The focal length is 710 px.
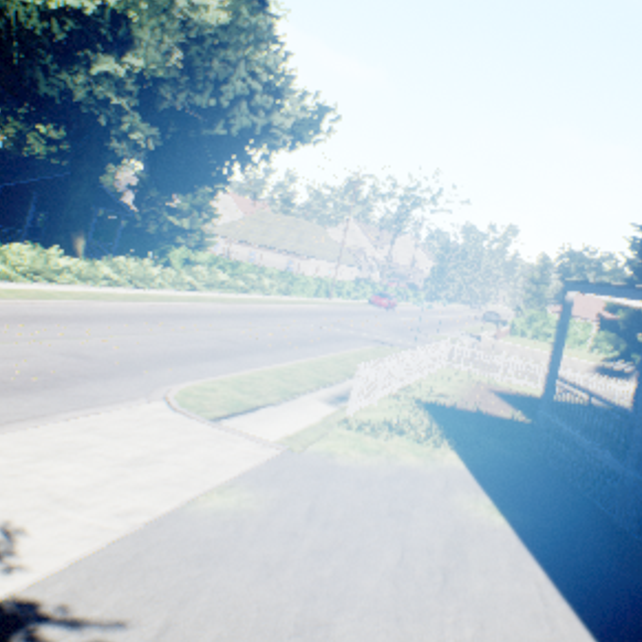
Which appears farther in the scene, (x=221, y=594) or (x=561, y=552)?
(x=561, y=552)

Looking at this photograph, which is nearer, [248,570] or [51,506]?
[248,570]

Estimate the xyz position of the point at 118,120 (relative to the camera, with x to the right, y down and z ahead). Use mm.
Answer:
(-8731, -8963, 32083)

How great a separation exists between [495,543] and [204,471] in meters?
4.54

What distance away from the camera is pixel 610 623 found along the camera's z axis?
28.4 ft

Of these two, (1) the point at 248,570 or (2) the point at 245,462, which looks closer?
(1) the point at 248,570

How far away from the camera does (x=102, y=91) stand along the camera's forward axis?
31400mm

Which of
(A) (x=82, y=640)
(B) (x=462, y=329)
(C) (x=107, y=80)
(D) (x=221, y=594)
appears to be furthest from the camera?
(B) (x=462, y=329)

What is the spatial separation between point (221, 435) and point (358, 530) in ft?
13.3

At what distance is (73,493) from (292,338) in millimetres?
20874

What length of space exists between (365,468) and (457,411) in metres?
8.47

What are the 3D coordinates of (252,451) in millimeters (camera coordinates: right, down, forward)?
(-1092, 2207, 13050)

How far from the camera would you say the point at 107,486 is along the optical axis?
10.2 m

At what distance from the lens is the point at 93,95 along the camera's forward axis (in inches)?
1209

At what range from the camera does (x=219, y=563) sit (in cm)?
855

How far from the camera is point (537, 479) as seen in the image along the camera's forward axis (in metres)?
14.9

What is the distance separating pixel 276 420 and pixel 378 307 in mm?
55032

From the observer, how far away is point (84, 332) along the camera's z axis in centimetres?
2182

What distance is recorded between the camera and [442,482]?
13.4 m

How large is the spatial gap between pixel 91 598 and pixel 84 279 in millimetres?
27401

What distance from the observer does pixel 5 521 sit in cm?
860

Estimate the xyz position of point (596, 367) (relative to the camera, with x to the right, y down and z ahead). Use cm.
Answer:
(1771, 297, 4361)

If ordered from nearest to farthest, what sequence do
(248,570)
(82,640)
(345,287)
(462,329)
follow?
(82,640)
(248,570)
(462,329)
(345,287)
